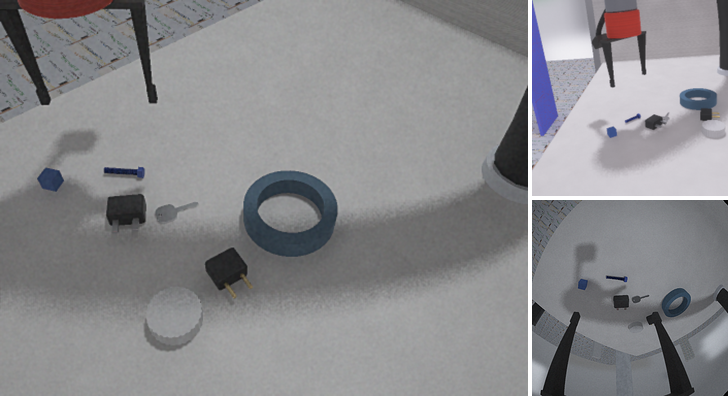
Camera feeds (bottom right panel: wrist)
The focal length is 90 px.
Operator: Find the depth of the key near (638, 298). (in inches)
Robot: 9.8 inches
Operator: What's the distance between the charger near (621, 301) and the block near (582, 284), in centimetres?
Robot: 10.4 centimetres
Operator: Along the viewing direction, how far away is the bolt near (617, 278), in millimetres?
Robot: 198 millimetres
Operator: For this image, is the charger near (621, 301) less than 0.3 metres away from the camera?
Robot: yes
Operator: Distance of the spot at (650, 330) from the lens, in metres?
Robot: 0.367 metres
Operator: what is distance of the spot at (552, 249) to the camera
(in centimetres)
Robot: 13.0 centimetres
